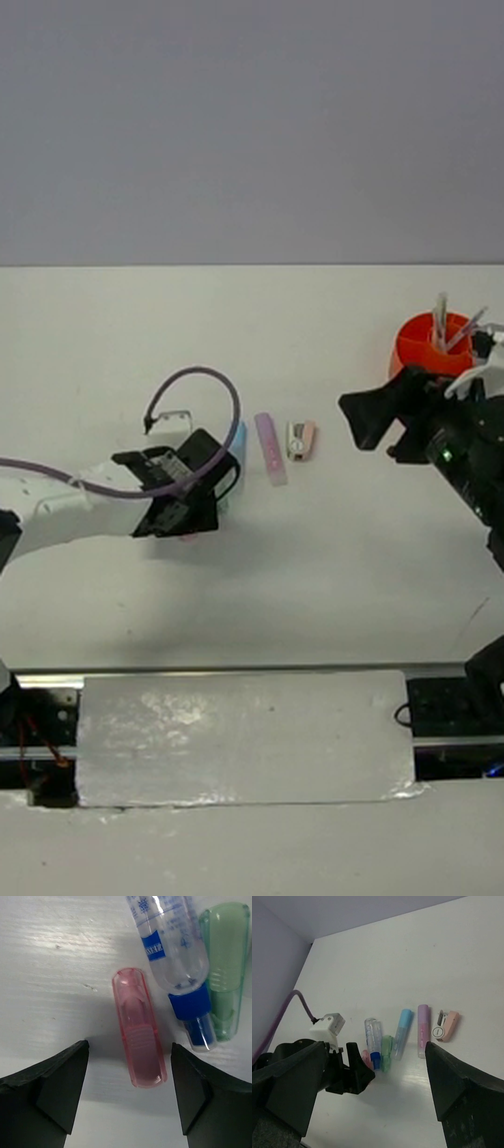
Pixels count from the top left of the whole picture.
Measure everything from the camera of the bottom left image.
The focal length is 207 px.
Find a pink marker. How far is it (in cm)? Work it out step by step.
Pixel: (141, 1038)
Edges: (126, 968), (150, 1087)
Span in pixels = sqrt((150 - 126)^2 + (1087 - 968)^2) = 121 px
Real span ≈ 8.3 cm
Distance = focal length * real span / span in pixels = 207 * 8.3 / 121 = 14.2 cm
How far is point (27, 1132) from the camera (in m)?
0.072
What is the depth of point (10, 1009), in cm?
14.2
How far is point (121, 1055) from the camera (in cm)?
15.3
